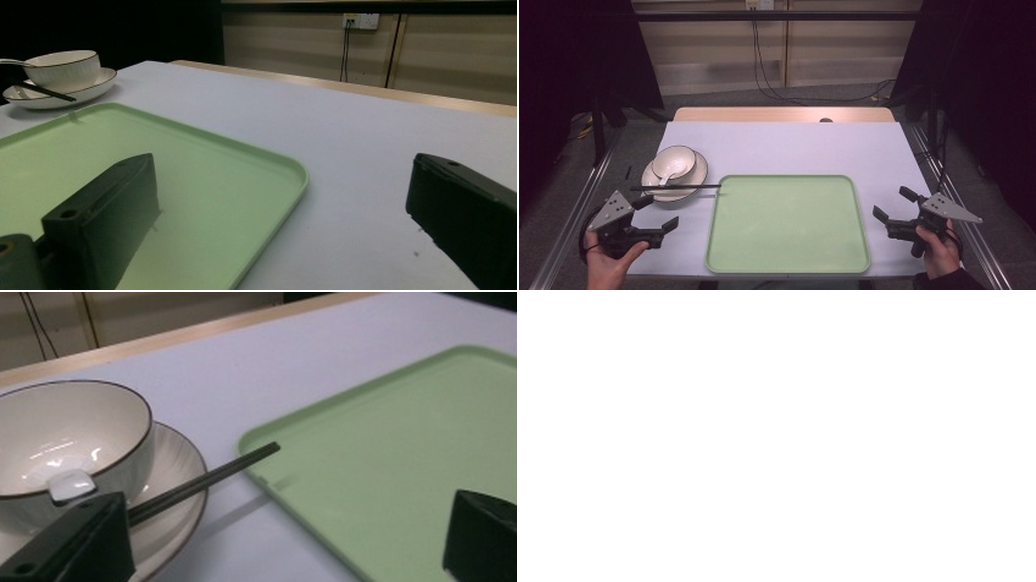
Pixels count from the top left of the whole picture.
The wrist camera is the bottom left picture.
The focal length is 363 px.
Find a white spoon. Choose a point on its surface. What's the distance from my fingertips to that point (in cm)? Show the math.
Where the fingertips would meet: at (280, 508), depth ≈ 11.4 cm
White spoon: at (72, 486), depth ≈ 15.0 cm
Forward = object depth - fingertip depth = 15.0 - 11.4 = 3.6 cm
Right of the fingertips ≈ -8.3 cm
Down from the fingertips ≈ -0.7 cm
Straight-line distance = sqrt(forward^2 + right^2 + down^2) = sqrt(3.6^2 + (-8.3)^2 + (-0.7)^2) = 9.1 cm
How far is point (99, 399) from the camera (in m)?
0.249
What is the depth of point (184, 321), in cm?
170.2
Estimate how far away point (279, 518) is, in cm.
25.5
